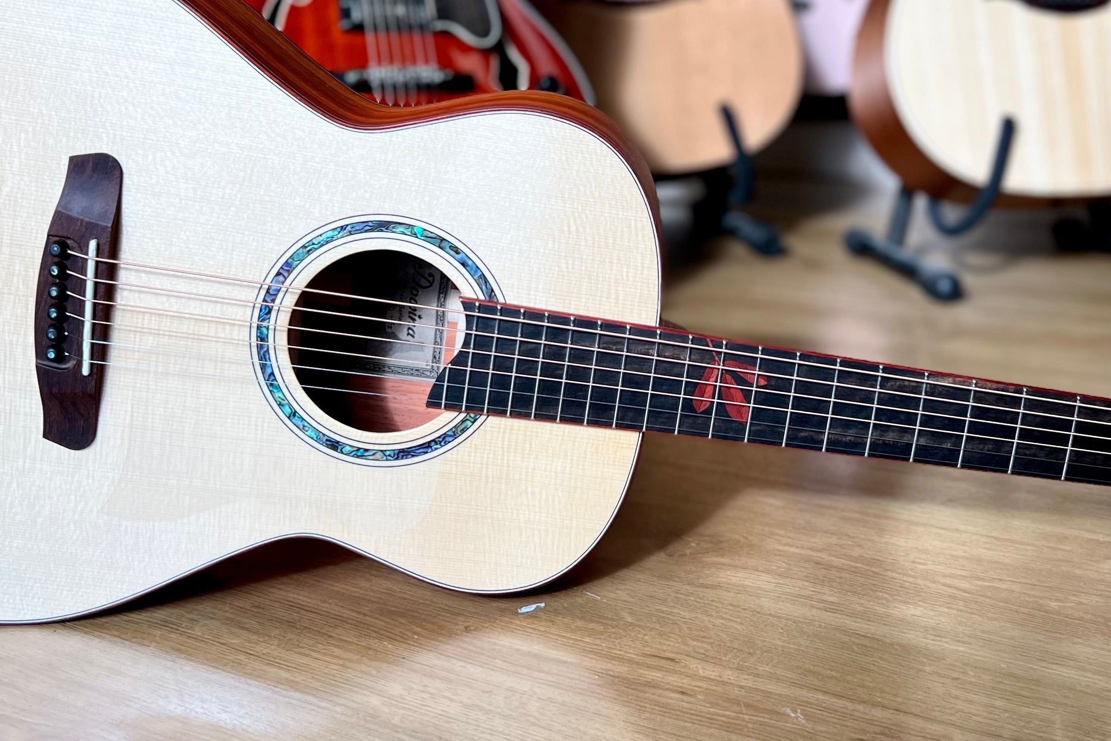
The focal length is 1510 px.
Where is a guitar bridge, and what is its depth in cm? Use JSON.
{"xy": [75, 300], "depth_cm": 77.2}
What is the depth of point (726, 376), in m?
0.797
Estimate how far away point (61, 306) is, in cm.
76.9
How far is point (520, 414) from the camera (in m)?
0.789
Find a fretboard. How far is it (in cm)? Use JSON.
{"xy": [859, 405], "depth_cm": 80.4}
